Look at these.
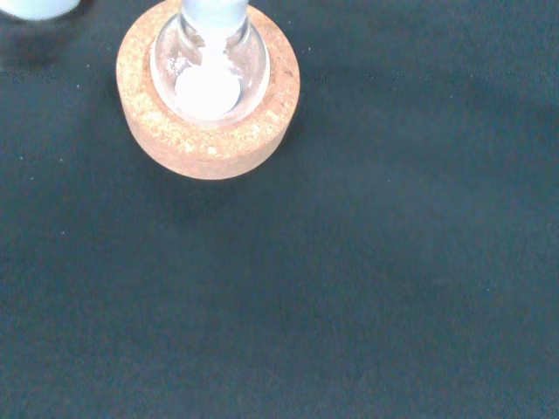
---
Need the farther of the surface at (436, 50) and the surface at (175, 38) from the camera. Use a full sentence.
Between the surface at (436, 50) and the surface at (175, 38), the greater distance from the camera belongs to the surface at (436, 50).
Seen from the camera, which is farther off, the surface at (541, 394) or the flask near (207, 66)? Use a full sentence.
Of the surface at (541, 394) and the flask near (207, 66), the more remote from the camera is the surface at (541, 394).
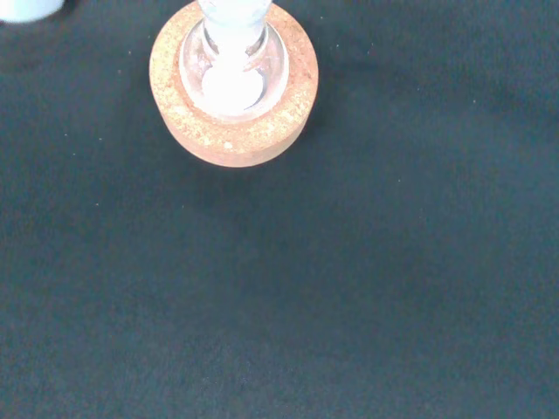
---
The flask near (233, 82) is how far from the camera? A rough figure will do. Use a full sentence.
The flask near (233, 82) appears at a camera distance of 24 cm.
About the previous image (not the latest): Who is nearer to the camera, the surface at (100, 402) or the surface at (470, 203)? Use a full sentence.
Of the surface at (100, 402) and the surface at (470, 203), the camera is closer to the surface at (100, 402).
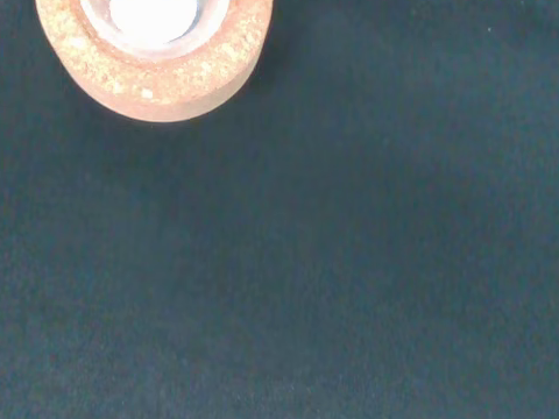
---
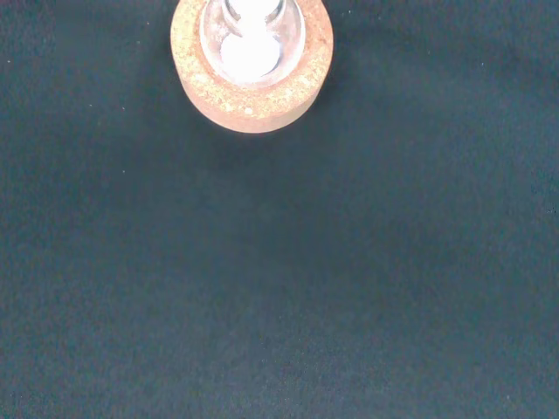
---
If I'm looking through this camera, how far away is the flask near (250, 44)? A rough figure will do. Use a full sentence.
In camera coordinates, the flask near (250, 44) has a depth of 24 cm.
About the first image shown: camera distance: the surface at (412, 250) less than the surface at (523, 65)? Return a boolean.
True
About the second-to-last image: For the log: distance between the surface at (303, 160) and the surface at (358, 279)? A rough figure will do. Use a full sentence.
The surface at (358, 279) lies at a distance from the surface at (303, 160) of about 5 cm.
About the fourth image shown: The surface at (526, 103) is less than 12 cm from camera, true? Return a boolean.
False
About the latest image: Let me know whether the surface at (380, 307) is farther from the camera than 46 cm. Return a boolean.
False
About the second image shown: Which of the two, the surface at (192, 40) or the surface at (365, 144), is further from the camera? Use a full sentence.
From the camera's viewpoint, the farther of the surface at (192, 40) and the surface at (365, 144) is the surface at (365, 144).
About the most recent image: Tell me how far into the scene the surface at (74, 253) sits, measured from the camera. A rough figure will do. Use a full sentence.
The distance between the lens and the surface at (74, 253) is 27 cm.
